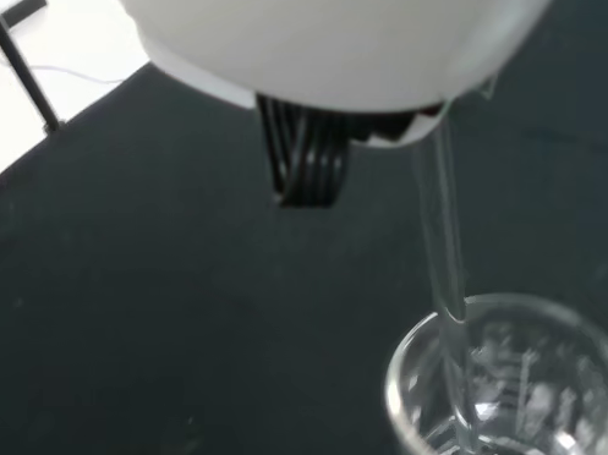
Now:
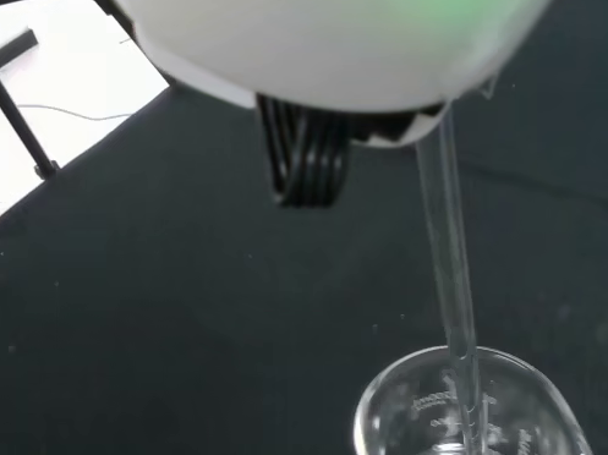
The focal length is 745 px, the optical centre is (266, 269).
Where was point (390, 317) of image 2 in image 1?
[415, 276]
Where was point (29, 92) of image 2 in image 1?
[40, 53]
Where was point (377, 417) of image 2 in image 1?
[414, 373]
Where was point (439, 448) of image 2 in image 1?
[474, 408]
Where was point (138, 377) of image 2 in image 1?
[150, 334]
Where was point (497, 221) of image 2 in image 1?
[529, 178]
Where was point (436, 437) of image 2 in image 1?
[468, 398]
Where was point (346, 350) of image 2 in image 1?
[369, 310]
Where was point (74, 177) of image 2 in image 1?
[83, 130]
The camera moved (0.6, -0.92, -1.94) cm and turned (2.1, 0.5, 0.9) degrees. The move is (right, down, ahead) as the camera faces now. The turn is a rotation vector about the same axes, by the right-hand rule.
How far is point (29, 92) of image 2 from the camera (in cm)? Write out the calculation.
Match in image 1: (40, 53)
Lens distortion: small
Corrected for the turn = (40, 53) rotated by (-2.1, -0.5, -0.9) degrees = (32, 85)
Disparity in y = 85 - 92 = -7 px, too small to triangulate
Depth ~ 213.3 cm
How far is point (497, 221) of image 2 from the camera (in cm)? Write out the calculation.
Match in image 1: (529, 178)
Lens distortion: small
Corrected for the turn = (529, 178) rotated by (-2.1, -0.5, -0.9) degrees = (519, 202)
Disparity in x = 519 - 497 = 22 px
Pixels from centre = 519 - 266 = 253 px
Depth = (focal length * move right - pixels from centre * move ahead) / disparity = (745 * 0.6 - 253 * (-1.94)) / 22 = (447 - (-490.82)) / 22 = 937.82 / 22 = 42.6 cm
